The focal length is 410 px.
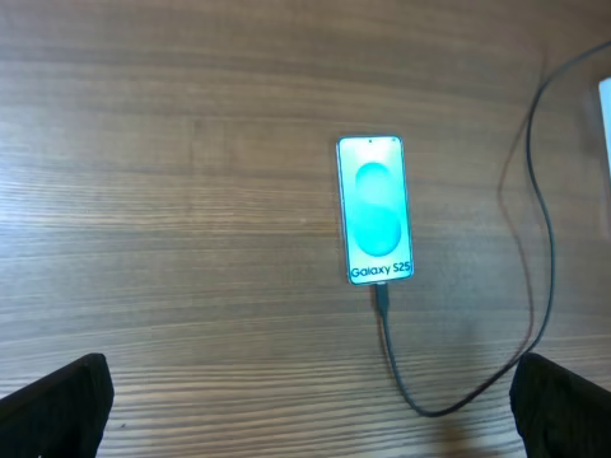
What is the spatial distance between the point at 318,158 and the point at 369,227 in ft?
0.280

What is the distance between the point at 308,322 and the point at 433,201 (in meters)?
0.185

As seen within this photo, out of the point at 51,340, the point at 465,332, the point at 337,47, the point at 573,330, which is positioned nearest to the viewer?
the point at 51,340

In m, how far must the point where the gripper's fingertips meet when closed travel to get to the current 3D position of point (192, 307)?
0.302

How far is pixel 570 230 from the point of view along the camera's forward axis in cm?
48.9

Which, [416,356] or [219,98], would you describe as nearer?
[219,98]

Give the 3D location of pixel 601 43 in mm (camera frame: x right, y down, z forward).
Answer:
(376, -235, 509)

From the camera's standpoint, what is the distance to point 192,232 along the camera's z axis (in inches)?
14.89

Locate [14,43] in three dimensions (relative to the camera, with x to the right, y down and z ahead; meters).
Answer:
(-0.243, -0.155, 0.347)

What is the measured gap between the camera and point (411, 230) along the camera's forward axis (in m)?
0.434

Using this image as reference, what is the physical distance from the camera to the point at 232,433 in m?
0.383

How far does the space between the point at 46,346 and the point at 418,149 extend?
394 millimetres

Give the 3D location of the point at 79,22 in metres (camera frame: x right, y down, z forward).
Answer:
(-0.196, -0.180, 0.360)

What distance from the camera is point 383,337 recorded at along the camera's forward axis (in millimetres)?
423

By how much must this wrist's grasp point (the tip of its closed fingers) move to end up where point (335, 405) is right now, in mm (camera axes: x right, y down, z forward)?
(29, 141, 313)

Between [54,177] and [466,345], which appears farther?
[466,345]

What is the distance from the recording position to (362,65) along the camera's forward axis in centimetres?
42.4

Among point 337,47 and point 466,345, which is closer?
point 337,47

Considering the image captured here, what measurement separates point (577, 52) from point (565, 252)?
24.8 centimetres

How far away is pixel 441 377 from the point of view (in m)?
0.439

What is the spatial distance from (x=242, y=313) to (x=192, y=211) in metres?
0.105

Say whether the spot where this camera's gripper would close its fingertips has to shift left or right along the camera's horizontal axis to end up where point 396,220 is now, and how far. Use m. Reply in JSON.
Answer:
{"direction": "right", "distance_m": 0.092}

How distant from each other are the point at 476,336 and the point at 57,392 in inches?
17.81

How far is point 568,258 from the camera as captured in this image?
487mm

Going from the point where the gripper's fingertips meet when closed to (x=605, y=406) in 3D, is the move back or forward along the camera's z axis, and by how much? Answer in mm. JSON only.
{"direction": "back", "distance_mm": 29}

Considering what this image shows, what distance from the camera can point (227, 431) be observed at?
0.381 meters

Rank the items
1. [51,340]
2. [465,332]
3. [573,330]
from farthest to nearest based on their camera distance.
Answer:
1. [573,330]
2. [465,332]
3. [51,340]
